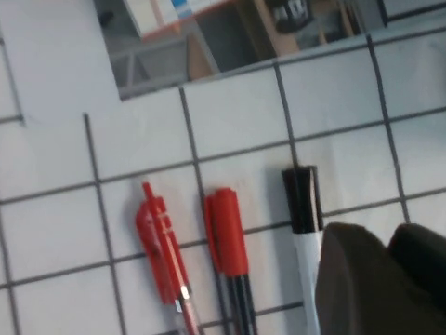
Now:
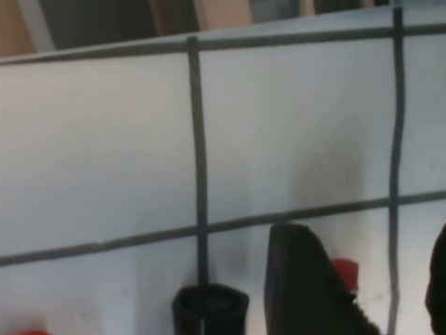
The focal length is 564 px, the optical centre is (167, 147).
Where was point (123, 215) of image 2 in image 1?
[256, 140]
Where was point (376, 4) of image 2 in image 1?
[355, 34]
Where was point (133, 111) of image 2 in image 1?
[254, 95]
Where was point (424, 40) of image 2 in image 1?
[383, 46]
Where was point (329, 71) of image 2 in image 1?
[339, 66]
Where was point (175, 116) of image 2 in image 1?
[272, 95]
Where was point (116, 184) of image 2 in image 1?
[251, 127]
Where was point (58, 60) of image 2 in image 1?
[221, 79]
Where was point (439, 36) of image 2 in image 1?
[391, 44]
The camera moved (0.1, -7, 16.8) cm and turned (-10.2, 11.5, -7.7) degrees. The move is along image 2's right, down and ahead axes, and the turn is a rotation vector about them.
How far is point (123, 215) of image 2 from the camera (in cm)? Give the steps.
Match in image 1: (256, 140)
Lens distortion: small
Corrected for the turn = (256, 140) rotated by (10.2, -11.5, 7.7) degrees = (150, 43)
Parallax in y = 43 − 215 = -172 px
Pixels from centre = 43 − 147 = -104 px
Depth = (focal length × move down − pixels from centre × move ahead) / parallax = (564 × (-7) − (-104) × 16.8) / (-172) = (-3948 − (-1747.2)) / (-172) = -2200.8 / (-172) = 12.8 cm
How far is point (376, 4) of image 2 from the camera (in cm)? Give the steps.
Match in image 1: (355, 34)
Lens distortion: small
Corrected for the turn = (355, 34) rotated by (10.2, -11.5, 7.7) degrees = (262, -48)
Parallax in x = 262 − 376 = -114 px
Pixels from centre = 262 − 167 = 95 px
Depth = (focal length × move right − pixels from centre × move ahead) / parallax = (564 × 0.1 − 95 × 16.8) / (-114) = (56.4 − 1596) / (-114) = -1539.6 / (-114) = 13.5 cm
